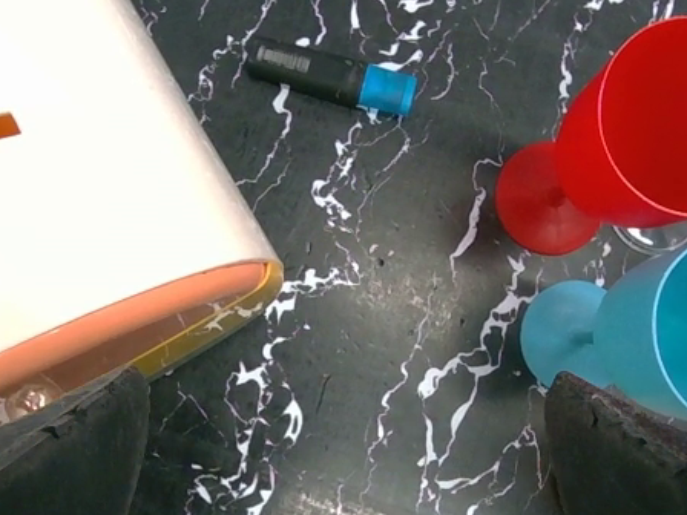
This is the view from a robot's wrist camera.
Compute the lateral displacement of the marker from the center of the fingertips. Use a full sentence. The lateral shift required before the jaws line up with the marker is 1.3 centimetres to the left.
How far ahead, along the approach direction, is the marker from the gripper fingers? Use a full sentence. Moving straight along its axis, the tool tip reaches the level of the marker after 29.0 centimetres.
